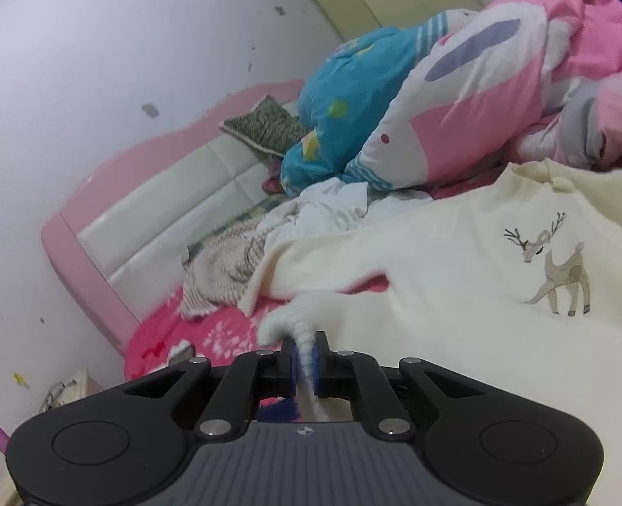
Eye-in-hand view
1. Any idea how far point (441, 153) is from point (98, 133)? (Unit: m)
1.172 metres
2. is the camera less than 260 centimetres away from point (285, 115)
yes
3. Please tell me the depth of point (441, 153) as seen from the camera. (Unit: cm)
52.6 centimetres
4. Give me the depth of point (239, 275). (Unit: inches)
28.2 inches
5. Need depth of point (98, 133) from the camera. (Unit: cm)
92.2 centimetres
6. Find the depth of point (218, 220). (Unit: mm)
1117 millimetres
